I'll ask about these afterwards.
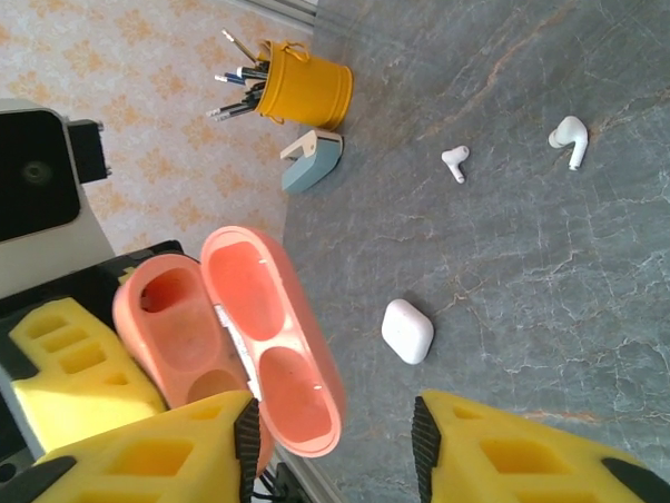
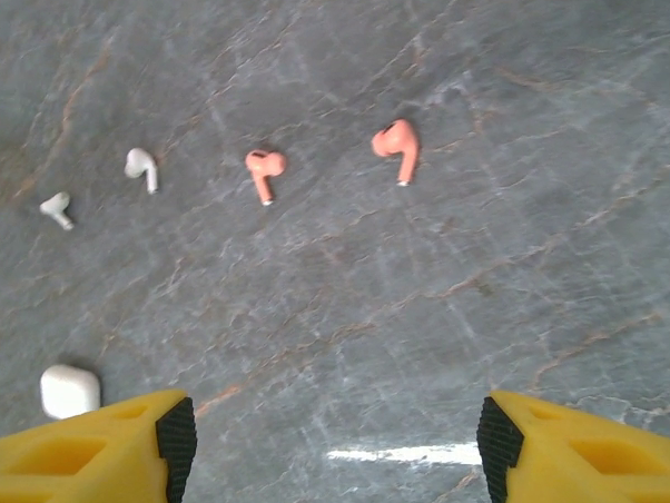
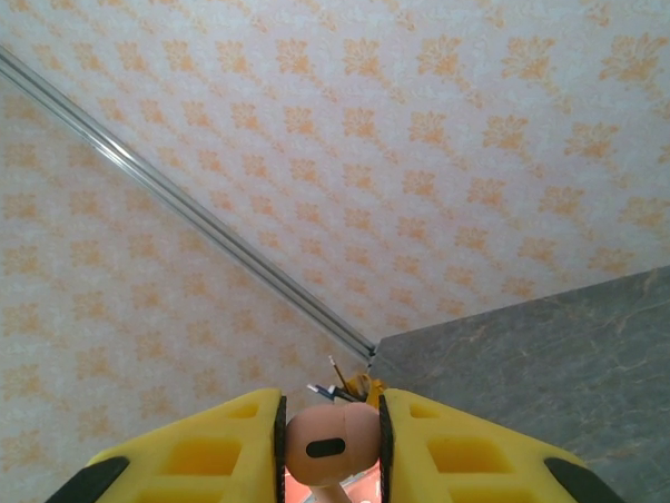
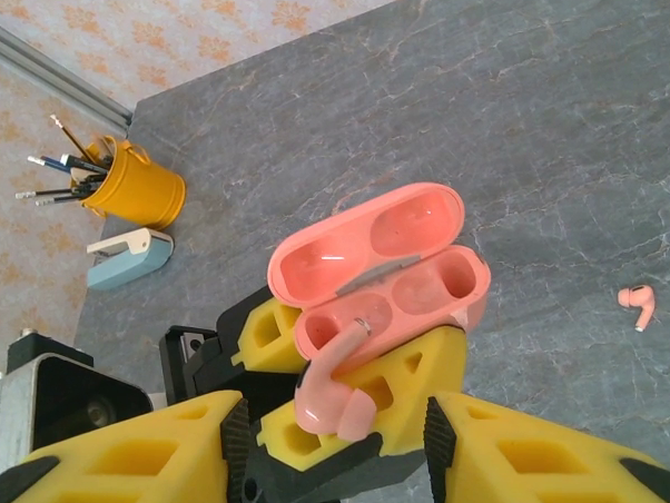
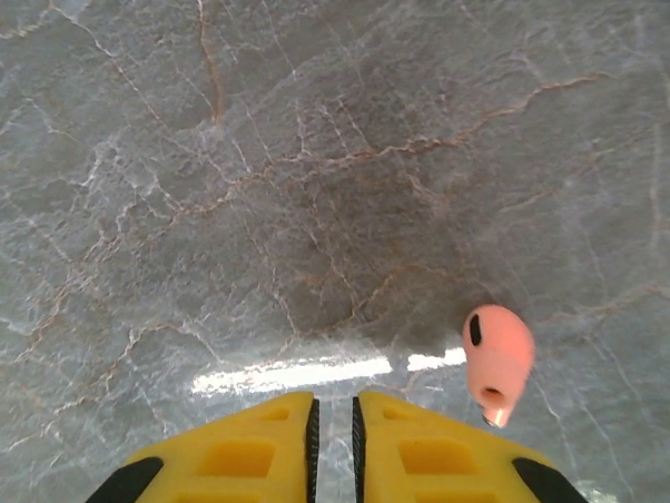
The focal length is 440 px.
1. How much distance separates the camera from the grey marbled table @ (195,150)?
0.100m
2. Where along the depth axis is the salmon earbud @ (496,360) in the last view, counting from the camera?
0.092m
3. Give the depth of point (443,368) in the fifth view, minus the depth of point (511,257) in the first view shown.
-0.201m
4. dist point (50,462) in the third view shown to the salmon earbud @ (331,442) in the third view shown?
0.743m
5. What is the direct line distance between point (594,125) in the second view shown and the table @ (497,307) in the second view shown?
0.093m
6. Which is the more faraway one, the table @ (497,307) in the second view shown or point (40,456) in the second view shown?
The table @ (497,307) in the second view shown
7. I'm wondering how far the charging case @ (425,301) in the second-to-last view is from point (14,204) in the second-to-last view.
0.766m
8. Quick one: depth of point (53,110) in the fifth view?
0.101m
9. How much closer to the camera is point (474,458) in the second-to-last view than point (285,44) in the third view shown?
0.489m
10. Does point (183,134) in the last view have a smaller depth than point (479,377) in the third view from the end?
Yes
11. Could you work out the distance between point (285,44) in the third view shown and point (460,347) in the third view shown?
0.568m
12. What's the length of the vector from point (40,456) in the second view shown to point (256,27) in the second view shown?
0.259m
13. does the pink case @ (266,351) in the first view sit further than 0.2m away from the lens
No
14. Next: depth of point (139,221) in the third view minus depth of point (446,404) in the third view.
0.114m
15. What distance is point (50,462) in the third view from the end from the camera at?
0.636m
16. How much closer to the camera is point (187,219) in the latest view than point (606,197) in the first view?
0.148m
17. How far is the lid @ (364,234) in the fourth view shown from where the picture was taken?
0.125m
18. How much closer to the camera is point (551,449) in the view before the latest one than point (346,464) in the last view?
0.052m
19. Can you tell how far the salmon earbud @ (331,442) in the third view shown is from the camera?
0.085m
